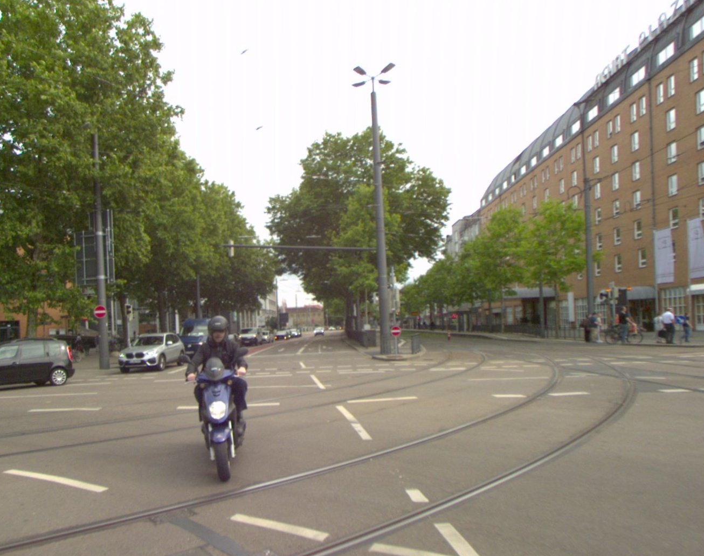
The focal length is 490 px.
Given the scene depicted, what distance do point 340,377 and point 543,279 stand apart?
28914mm

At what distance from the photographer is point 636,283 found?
52.8 m

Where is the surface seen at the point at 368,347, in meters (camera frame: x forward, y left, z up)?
(29.25, -0.65, -4.15)

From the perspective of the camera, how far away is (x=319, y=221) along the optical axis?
151ft

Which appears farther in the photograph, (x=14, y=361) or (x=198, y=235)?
(x=198, y=235)

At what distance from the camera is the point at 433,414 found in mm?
9089

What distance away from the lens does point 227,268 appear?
51008 mm

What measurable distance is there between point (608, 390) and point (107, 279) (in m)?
20.1

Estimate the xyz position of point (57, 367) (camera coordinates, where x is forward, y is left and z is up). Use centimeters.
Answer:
(1432, 967, -286)

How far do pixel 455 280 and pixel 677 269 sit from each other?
788 inches

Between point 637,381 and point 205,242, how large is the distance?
32274 millimetres

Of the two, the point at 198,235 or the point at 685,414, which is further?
the point at 198,235

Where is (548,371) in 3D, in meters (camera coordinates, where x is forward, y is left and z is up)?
(16.87, -6.00, -3.07)

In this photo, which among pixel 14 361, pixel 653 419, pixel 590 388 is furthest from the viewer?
pixel 14 361

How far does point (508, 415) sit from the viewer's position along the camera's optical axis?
9.17 m

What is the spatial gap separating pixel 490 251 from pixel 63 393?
144 feet

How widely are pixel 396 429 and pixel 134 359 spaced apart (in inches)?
598

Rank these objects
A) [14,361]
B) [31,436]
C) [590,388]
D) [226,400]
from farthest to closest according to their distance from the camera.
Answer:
[14,361], [590,388], [31,436], [226,400]

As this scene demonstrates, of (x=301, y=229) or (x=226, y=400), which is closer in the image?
(x=226, y=400)

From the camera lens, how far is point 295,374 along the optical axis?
17142 millimetres

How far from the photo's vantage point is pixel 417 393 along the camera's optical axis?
39.2ft

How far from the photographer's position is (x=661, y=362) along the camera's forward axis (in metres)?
18.7

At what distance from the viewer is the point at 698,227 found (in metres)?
37.6
